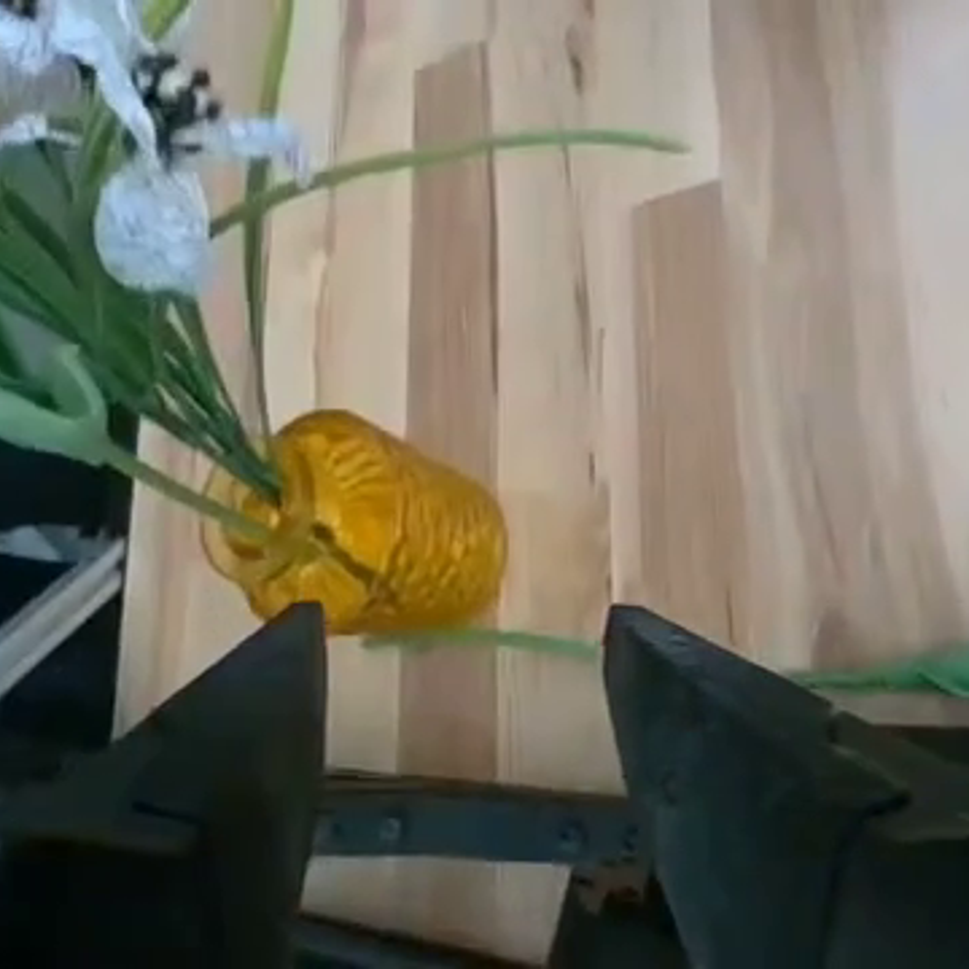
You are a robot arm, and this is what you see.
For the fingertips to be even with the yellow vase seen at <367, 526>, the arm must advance 0.143 m.
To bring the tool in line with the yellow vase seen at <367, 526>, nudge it left.
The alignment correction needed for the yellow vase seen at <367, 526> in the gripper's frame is 0.021 m left and 0.047 m down.
